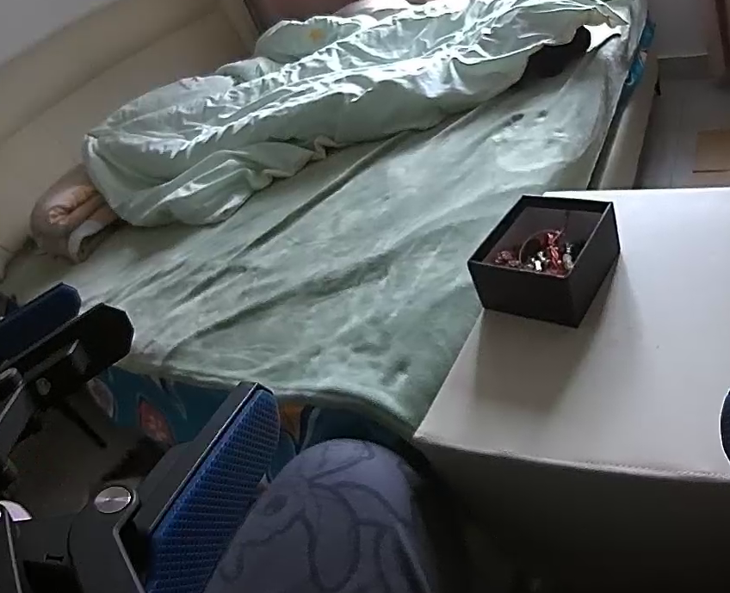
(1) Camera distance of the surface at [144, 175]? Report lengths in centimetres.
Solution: ~131.2cm.
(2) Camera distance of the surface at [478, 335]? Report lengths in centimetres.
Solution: ~48.3cm.
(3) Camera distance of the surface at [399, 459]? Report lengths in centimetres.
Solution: ~43.1cm.
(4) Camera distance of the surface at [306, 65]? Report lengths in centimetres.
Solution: ~139.6cm.
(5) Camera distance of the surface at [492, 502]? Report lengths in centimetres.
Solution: ~42.9cm.
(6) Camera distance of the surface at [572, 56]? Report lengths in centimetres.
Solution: ~94.2cm.
